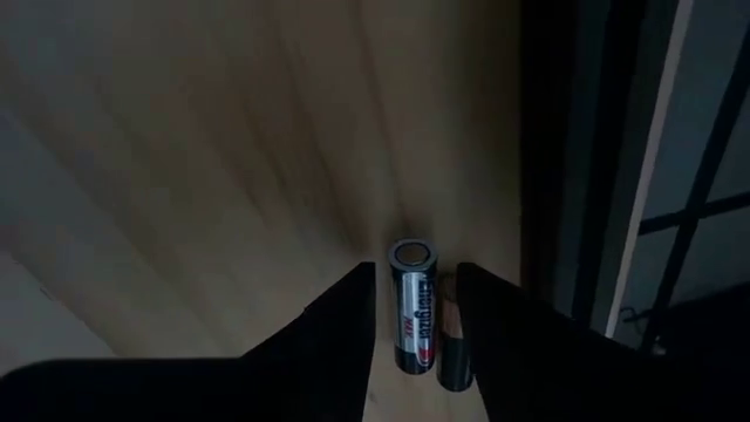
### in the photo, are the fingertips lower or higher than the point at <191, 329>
higher

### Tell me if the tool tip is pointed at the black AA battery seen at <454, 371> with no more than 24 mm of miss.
no

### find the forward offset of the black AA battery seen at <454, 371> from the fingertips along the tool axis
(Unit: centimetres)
0.7

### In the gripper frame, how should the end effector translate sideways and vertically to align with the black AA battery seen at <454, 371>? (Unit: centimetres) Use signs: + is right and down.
[1.5, 4.0]

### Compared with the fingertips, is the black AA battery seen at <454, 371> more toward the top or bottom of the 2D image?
bottom

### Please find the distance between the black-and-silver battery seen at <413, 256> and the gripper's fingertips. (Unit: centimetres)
0.7

